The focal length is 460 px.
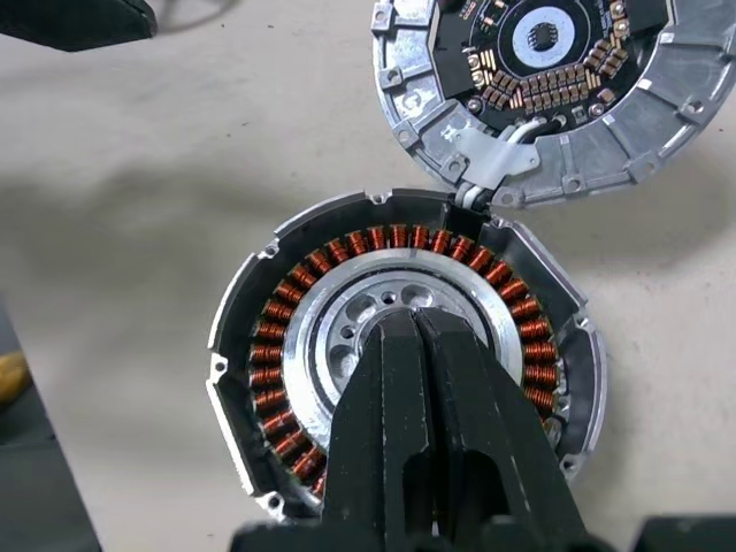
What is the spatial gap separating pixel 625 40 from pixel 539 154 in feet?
0.115

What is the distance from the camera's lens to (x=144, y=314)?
0.478ft

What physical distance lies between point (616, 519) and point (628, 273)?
70 mm

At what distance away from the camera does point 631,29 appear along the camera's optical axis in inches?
4.48

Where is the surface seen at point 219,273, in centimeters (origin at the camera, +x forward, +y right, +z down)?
(15.1, -4.8, -0.2)

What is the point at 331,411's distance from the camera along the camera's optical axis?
0.349ft

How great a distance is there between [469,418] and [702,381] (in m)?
0.099

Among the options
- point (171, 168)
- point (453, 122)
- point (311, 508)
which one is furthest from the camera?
point (171, 168)

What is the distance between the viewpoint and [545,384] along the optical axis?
0.109 m

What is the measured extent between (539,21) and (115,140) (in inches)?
6.36

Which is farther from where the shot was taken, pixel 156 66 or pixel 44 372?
pixel 156 66

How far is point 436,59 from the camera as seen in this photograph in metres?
0.126

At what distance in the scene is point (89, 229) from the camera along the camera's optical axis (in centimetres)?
16.4

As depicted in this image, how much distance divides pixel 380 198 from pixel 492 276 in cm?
3.8

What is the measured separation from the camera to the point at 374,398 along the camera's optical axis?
2.73 inches

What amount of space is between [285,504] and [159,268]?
0.092 meters

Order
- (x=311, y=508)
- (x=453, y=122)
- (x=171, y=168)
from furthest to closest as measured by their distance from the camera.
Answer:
(x=171, y=168) → (x=453, y=122) → (x=311, y=508)

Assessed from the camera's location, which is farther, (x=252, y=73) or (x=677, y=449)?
(x=252, y=73)

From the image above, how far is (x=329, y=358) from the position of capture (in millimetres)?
110

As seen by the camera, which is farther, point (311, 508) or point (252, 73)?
point (252, 73)

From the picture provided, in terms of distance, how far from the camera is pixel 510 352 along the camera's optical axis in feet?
0.356

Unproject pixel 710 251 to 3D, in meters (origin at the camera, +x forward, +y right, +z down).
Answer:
(0.140, 0.108, -0.009)

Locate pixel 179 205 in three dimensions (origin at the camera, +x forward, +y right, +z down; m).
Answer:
(0.165, -0.067, -0.027)
